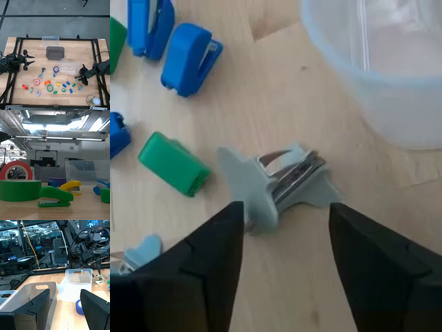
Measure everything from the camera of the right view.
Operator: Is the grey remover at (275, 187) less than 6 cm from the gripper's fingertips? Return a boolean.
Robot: true
